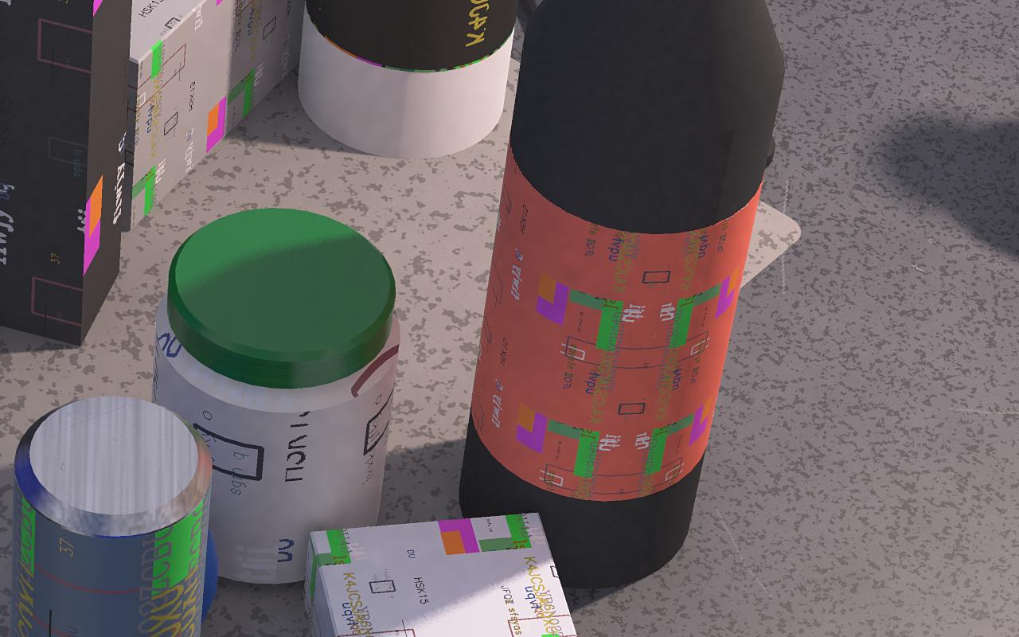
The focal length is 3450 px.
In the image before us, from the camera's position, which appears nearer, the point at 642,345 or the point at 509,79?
the point at 642,345

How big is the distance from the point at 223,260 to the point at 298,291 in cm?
2.6

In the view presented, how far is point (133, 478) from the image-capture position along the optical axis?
3.016 feet

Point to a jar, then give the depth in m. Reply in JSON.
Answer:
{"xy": [281, 380], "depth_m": 1.016}

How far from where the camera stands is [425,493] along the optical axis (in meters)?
1.116

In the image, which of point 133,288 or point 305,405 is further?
point 133,288

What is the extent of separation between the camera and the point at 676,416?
3.445ft

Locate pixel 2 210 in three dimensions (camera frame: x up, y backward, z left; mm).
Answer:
(35, -1116, 164)

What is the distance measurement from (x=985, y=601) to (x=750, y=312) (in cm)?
14.7

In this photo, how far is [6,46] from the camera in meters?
1.070

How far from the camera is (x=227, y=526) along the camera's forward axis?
105.6 cm

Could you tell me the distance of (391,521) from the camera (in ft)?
3.625

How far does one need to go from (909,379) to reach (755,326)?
0.056 metres

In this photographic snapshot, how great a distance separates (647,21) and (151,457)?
183 mm

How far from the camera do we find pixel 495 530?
1.064 meters

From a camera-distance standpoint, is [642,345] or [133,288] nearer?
[642,345]

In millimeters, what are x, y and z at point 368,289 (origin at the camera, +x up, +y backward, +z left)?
(9, -1035, 42)

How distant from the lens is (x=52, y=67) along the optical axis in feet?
3.515
